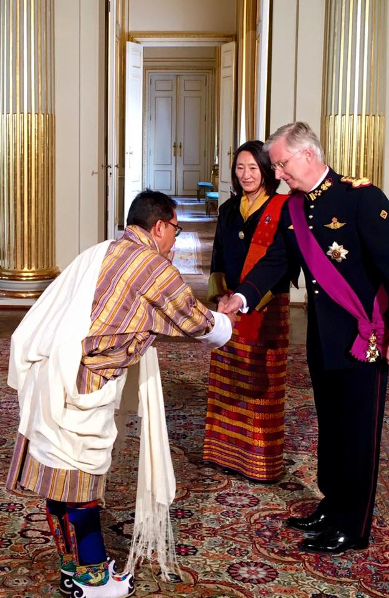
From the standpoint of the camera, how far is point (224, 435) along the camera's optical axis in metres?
4.02

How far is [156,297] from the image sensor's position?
2531mm

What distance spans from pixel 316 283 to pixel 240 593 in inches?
45.3

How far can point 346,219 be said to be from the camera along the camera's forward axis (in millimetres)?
3000

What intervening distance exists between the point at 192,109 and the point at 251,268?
1711 cm

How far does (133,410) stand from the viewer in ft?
16.2

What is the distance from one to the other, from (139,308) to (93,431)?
41cm

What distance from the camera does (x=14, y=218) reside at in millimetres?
7828

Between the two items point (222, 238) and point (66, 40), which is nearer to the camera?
point (222, 238)

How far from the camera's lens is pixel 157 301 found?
2.54 m

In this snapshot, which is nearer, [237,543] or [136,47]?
[237,543]

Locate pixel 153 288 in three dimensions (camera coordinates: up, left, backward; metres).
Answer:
(0.03, 0.13, -2.52)

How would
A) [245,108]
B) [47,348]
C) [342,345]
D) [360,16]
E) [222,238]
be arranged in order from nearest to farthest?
[47,348]
[342,345]
[222,238]
[360,16]
[245,108]

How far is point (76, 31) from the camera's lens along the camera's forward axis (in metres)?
8.35

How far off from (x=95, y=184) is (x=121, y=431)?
4548 mm

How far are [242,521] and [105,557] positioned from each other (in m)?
0.91

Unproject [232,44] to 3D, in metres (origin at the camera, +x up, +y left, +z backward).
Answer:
(3.70, -0.55, -11.86)

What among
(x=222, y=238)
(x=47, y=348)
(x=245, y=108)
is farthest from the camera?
(x=245, y=108)

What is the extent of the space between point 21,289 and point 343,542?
5367 millimetres

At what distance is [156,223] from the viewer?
2645mm

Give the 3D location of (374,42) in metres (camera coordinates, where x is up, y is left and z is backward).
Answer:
(2.38, -1.67, -7.54)

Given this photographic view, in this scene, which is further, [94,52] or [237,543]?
[94,52]

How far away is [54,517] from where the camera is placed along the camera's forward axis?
2643mm
